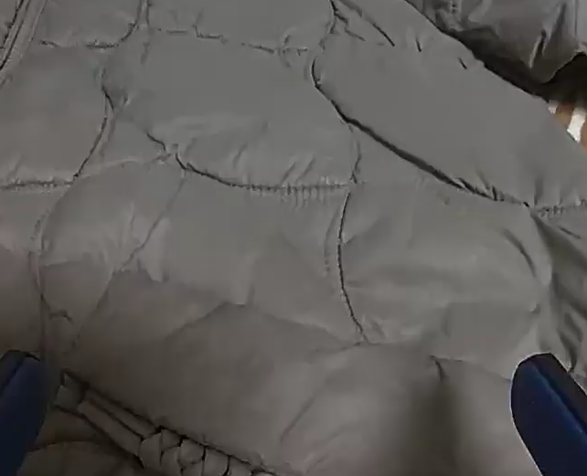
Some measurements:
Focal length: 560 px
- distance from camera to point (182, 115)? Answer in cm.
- 20.9 cm
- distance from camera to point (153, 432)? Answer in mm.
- 140 mm
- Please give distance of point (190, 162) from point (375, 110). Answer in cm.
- 8.0 cm
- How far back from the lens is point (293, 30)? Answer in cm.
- 26.1 cm
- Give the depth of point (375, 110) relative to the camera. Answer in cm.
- 22.3 cm
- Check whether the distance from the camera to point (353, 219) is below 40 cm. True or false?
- true
